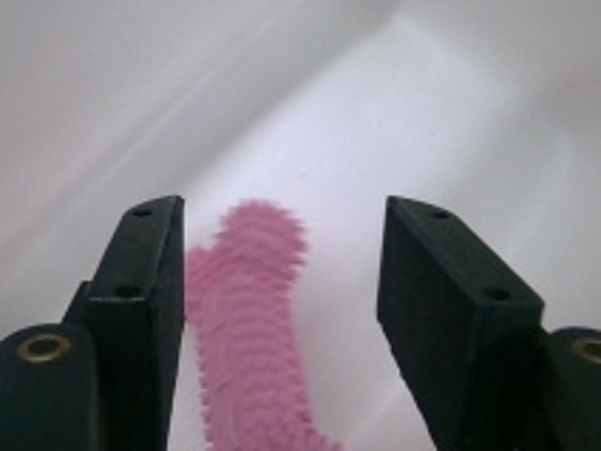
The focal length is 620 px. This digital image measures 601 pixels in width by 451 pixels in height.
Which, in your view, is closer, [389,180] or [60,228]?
[60,228]

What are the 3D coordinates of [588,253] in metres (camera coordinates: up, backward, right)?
(-0.011, -0.261, 0.113)

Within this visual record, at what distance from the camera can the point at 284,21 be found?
0.913ft

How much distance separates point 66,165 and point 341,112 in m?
0.119

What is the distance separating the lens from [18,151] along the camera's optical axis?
21.2 cm

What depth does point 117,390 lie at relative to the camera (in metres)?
0.075

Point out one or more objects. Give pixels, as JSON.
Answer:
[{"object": "pink spiky chew toy", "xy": [256, 341]}]

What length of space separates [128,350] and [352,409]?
17.7cm

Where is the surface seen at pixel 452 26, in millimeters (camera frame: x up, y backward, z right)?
(87, -277, 65)

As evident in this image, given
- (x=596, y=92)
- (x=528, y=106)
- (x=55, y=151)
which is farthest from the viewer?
(x=528, y=106)

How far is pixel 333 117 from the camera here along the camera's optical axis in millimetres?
271

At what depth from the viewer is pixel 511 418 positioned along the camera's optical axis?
3.04 inches

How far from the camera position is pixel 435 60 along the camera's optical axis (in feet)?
0.924

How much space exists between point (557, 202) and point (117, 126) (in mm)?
183

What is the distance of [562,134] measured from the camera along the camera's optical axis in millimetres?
270

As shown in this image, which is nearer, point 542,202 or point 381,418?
point 381,418

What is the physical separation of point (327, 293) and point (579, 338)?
177mm

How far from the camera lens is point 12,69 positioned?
189 millimetres
